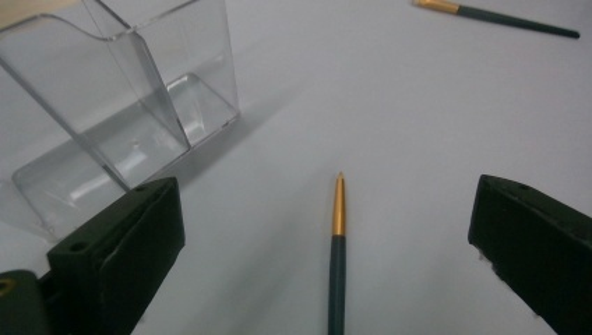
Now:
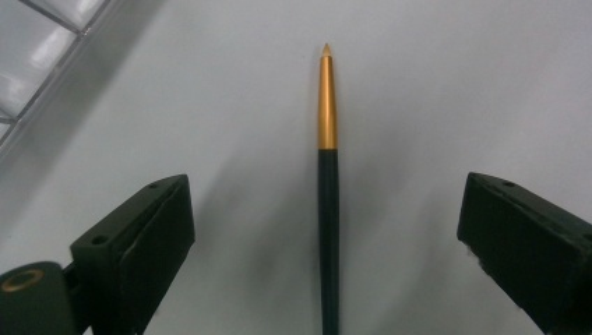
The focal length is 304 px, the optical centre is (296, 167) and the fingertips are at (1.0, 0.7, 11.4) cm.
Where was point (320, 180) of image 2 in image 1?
[332, 258]
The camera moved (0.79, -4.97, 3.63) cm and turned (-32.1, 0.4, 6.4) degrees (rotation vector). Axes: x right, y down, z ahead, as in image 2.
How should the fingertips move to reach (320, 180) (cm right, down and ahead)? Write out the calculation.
In image 1: (332, 258)
Lens distortion: small
Without the rotation = (332, 258) rotated by (32.1, -0.4, -6.4) degrees = (330, 79)
Shift in y = 79 - 180 = -101 px
Pixels from centre = 79 - 167 = -88 px
Depth = (focal length * move down - pixels from centre * move ahead) / shift = (304 * (-4.97) - (-88) * 3.63) / (-101) = (-1510.88 - (-319.44)) / (-101) = -1191.44 / (-101) = 11.8 cm
Right of the camera = (x - centre x) * depth / focal length = (320 - 296) * 11.8 / 304 = 0.9 cm
Down from the camera = (y - centre y) * depth / focal length = (180 - 167) * 11.8 / 304 = 0.5 cm
Offset = (right, down, depth) - fingertips = (0.9, 0.5, 11.8) - (1.0, 0.7, 11.4) = (-0.1, -0.2, 0.4) cm
If I closed now, would that point be between the fingertips? maybe
